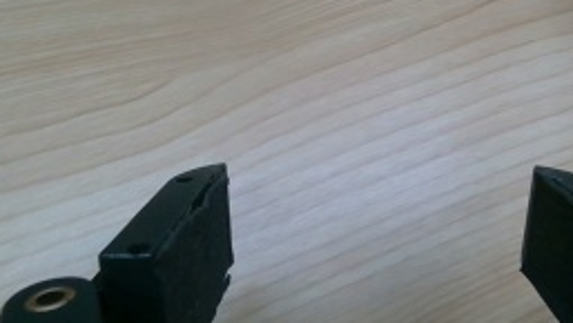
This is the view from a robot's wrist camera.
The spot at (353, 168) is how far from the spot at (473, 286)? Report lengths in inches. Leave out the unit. 1.8
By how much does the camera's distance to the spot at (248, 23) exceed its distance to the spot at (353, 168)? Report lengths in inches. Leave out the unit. 1.1
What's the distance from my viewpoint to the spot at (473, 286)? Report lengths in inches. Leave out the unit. 4.7
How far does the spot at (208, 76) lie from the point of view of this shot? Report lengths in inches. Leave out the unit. 6.1
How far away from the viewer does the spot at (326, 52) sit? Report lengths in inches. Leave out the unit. 6.3
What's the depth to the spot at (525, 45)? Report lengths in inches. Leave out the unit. 6.4
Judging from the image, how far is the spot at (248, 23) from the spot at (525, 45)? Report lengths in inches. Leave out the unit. 3.8
